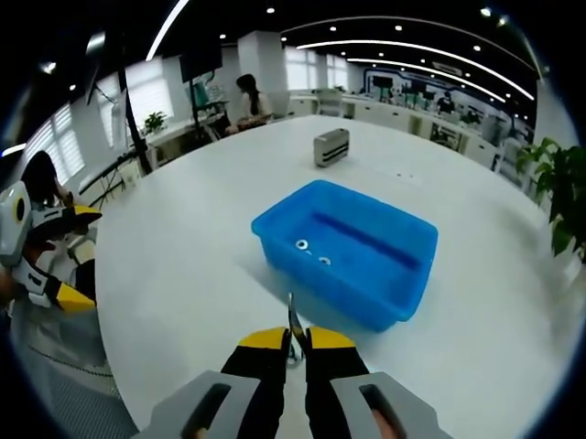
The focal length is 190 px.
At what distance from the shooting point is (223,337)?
15.4 centimetres

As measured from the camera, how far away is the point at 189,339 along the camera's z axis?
0.150 metres

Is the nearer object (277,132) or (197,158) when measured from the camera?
(197,158)

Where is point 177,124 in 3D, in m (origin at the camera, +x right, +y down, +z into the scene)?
(-1.637, -1.531, 2.007)

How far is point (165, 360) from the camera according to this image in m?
0.129

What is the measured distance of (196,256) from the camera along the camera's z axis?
230 millimetres

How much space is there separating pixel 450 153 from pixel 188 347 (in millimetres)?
943

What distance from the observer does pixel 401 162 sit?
42.6 cm

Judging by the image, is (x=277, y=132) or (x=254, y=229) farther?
(x=277, y=132)

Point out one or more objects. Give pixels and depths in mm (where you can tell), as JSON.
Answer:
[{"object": "container", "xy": [394, 275], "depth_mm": 192}, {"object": "tweezers", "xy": [291, 320]}]

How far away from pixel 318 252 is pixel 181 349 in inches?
7.23

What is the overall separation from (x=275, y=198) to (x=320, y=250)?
0.136 metres

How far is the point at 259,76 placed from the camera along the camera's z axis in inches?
110.51

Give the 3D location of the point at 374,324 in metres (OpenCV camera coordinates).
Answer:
(0.068, 0.078, 0.146)

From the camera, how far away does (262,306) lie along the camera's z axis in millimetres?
179

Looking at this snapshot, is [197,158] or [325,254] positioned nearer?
[325,254]

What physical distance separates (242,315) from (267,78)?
4.381 m

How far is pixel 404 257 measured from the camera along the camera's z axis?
0.205 meters
